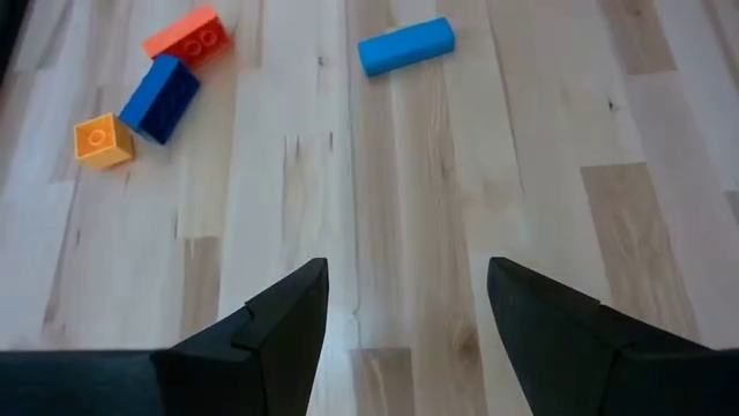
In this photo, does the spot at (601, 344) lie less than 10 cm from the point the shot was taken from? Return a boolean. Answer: True
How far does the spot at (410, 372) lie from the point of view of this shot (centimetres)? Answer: The depth is 23.5 cm.
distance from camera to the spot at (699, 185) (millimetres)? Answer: 255 mm.
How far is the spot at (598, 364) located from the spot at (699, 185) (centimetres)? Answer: 27.3 cm or so.
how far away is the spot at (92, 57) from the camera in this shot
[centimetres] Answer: That's 34.4 cm.
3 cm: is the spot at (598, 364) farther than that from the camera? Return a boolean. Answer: True
